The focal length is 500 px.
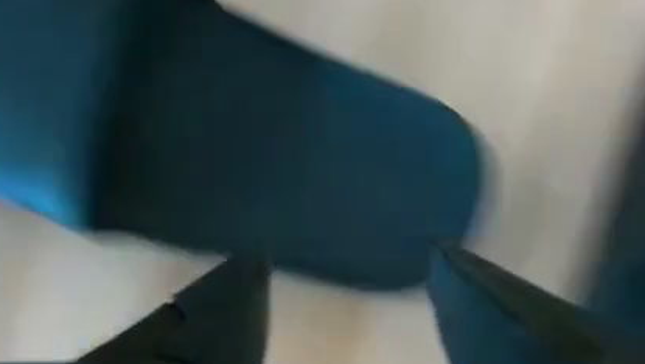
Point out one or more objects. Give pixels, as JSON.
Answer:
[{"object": "dark slide", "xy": [162, 136]}]

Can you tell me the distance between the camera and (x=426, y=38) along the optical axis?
21.4 cm

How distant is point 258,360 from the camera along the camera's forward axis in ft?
0.297

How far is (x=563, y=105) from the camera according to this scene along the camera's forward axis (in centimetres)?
21.6

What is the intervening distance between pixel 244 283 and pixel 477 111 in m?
0.161

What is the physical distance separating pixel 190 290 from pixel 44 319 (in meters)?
0.166

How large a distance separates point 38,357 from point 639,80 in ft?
0.922

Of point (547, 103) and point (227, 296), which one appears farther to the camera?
point (547, 103)

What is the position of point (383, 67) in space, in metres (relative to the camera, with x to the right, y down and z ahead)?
(0.025, -0.048, 0.213)

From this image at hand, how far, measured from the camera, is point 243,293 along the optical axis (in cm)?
7.8

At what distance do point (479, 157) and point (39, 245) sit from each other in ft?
0.618

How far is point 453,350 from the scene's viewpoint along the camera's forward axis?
0.308 ft

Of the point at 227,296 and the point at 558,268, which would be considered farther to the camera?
the point at 558,268

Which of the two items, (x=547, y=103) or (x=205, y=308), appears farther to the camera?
(x=547, y=103)

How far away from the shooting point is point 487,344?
0.264ft

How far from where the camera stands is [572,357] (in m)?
0.061

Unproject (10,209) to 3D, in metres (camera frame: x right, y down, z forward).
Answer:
(-0.133, 0.012, 0.208)

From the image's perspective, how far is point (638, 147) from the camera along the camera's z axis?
0.695ft
